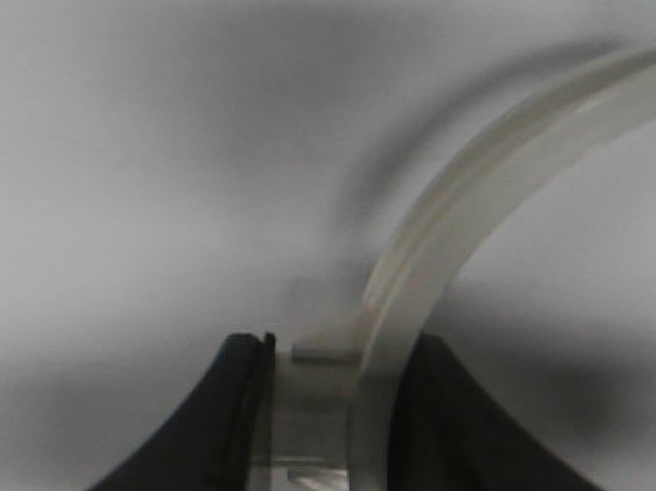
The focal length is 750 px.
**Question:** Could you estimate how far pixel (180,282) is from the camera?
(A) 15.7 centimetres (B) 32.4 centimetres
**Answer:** (A) 15.7 centimetres

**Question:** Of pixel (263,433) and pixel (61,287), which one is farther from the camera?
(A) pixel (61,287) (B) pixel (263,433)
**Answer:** (A) pixel (61,287)

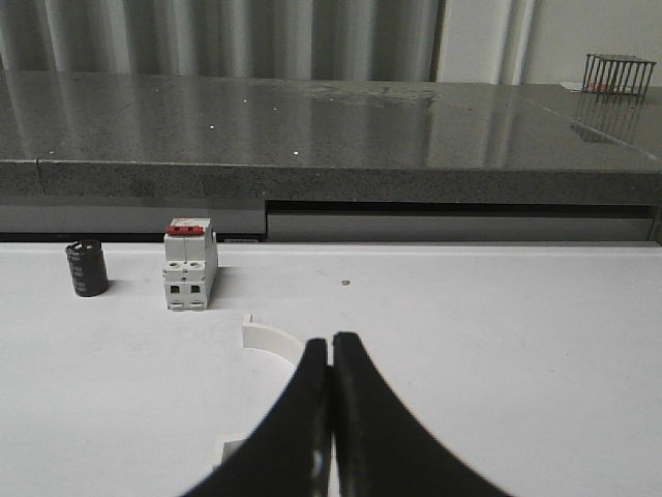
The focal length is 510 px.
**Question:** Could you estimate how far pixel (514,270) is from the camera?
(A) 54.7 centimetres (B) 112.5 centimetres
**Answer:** (A) 54.7 centimetres

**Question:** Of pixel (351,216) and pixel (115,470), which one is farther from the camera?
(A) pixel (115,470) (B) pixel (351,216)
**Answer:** (B) pixel (351,216)

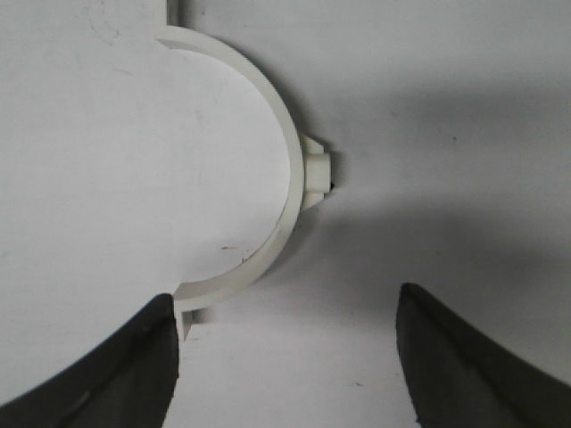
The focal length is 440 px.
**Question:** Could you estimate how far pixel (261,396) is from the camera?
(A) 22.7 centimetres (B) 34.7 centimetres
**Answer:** (A) 22.7 centimetres

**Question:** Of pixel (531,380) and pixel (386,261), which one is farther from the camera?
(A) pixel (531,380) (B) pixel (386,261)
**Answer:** (B) pixel (386,261)

